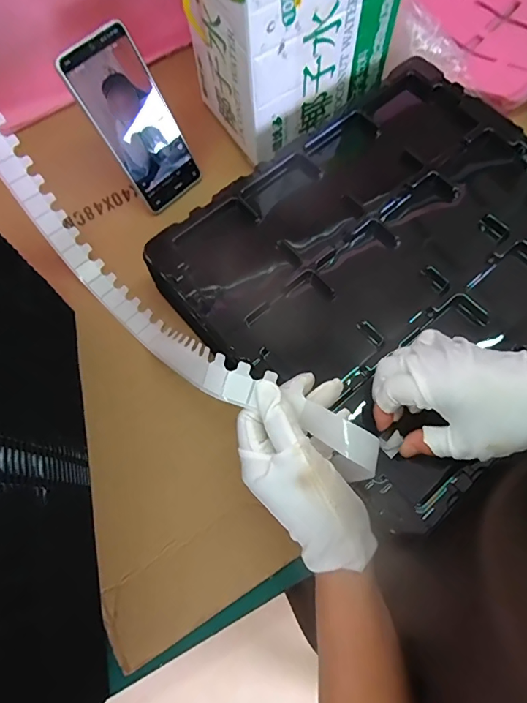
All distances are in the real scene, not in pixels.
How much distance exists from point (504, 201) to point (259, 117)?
26.2cm

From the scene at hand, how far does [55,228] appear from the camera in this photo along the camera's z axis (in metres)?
0.445

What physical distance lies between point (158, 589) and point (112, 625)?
44mm

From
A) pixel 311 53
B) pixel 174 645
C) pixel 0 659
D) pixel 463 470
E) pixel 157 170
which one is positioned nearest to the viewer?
pixel 0 659

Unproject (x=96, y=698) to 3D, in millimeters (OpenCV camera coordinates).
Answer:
(-128, 265, 331)

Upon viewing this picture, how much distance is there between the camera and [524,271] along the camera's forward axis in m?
0.405

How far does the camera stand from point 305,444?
28.6 centimetres

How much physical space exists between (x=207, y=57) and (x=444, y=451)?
1.454 ft

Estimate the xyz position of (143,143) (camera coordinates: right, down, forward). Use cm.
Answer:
(-12.7, -22.1, 46.2)

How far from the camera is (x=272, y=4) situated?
0.359 metres

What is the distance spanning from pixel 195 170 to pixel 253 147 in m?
0.072

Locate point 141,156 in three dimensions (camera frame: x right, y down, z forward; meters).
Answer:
(-0.130, -0.207, 0.463)

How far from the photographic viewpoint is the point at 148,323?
1.504 ft

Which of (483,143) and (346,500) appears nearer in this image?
(346,500)

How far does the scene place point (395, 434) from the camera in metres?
0.347

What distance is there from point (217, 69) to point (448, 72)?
0.268 metres

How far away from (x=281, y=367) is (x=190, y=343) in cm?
15.5

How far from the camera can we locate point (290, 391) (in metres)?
0.314

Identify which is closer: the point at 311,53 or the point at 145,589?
the point at 145,589

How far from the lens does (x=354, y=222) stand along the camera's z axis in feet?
1.393

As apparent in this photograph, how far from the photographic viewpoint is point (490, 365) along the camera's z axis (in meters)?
0.293

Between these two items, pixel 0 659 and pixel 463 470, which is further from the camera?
pixel 463 470

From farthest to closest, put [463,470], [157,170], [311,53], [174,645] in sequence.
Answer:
1. [157,170]
2. [311,53]
3. [174,645]
4. [463,470]
